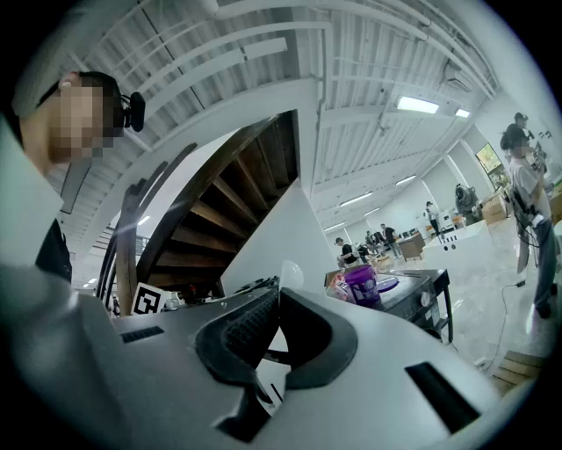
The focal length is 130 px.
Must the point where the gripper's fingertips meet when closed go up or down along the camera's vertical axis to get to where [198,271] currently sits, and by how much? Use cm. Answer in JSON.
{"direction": "down", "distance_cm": 57.4}

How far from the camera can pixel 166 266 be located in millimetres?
956

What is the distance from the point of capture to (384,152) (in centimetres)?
235.0

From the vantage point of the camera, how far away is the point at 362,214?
14.122 ft

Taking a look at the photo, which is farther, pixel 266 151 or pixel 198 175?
pixel 266 151

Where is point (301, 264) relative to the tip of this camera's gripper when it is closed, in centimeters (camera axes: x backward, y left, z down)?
(-177.9, -33.9, 55.1)

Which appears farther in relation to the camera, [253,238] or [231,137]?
[253,238]

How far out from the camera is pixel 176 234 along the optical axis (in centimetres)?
93.4

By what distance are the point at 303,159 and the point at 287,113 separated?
2.166 ft

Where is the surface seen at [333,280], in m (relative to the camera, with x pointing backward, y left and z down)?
(-0.788, -0.353, 0.370)

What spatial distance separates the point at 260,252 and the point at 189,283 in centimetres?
106.8

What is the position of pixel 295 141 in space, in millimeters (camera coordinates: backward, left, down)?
(-1492, -206, -1039)

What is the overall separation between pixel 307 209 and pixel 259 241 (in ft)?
3.08

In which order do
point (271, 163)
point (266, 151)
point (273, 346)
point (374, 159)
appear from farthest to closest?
point (374, 159) → point (271, 163) → point (266, 151) → point (273, 346)

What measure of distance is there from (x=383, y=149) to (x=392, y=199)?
238.3 centimetres

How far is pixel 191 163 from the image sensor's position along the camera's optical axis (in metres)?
1.00

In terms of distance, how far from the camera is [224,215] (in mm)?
1473

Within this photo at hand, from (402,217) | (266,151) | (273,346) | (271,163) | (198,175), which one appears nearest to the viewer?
(273,346)

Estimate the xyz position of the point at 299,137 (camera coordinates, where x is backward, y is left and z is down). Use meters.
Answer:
(-1.330, -0.235, -0.977)

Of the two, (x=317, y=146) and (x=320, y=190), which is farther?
(x=320, y=190)

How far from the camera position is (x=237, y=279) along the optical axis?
193.9cm

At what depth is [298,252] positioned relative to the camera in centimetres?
194.6

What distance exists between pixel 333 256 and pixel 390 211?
3.78 m

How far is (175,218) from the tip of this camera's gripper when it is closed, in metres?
1.09

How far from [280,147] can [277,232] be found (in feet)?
3.98

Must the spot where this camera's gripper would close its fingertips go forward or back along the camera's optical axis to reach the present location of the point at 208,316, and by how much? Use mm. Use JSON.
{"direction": "back", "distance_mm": 52}

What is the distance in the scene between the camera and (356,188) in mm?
3645
